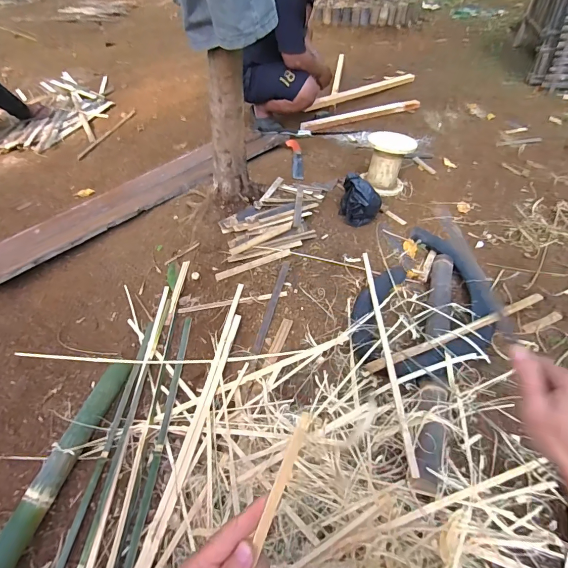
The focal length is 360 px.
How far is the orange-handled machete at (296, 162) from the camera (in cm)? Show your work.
Endpoints: (292, 138), (299, 181)
True span ≈ 20.5 cm
Span in pixels = √((299 − 292)² + (181 − 138)²) = 44 px
Depth = focal length × true span / span in pixels = 360 × 20.5 / 44 = 167.7 cm
